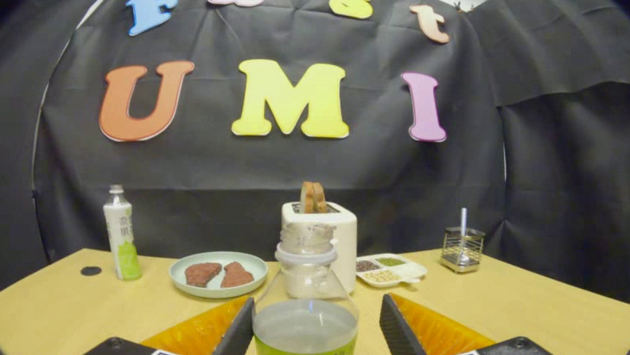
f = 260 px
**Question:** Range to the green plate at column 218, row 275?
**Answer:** 467 mm

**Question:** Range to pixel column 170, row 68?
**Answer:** 644 mm

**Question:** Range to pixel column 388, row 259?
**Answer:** 577 mm

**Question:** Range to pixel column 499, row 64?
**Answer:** 883 mm

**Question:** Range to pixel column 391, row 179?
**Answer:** 777 mm

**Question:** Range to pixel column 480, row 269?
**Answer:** 485 mm

